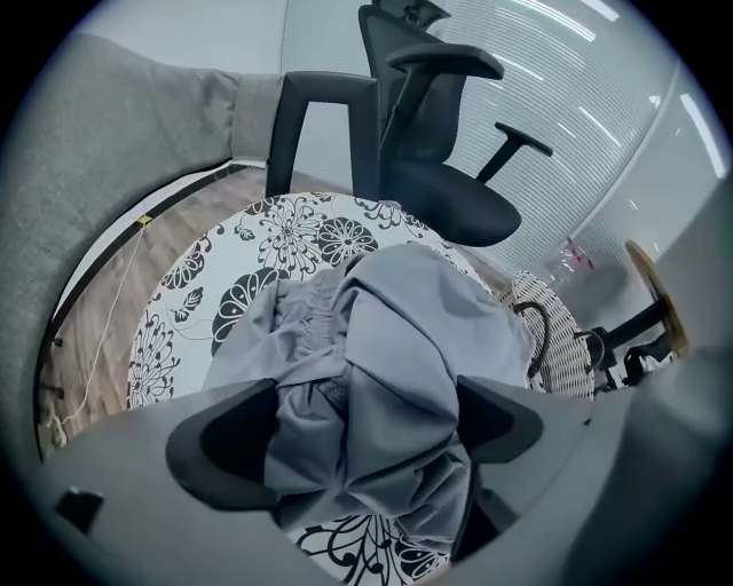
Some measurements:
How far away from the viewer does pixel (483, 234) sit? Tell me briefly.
The camera sees pixel (483, 234) at a depth of 0.376 meters.

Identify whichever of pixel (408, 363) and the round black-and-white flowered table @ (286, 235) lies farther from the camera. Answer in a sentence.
As for pixel (408, 363) and the round black-and-white flowered table @ (286, 235), the farther away is the round black-and-white flowered table @ (286, 235).

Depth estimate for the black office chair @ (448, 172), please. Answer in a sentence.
The camera is separated from the black office chair @ (448, 172) by 0.555 meters.

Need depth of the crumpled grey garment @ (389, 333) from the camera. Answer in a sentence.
The estimated depth of the crumpled grey garment @ (389, 333) from the camera is 0.091 meters.

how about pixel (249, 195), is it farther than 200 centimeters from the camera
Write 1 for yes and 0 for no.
0

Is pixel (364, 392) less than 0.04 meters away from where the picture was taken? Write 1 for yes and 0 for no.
0

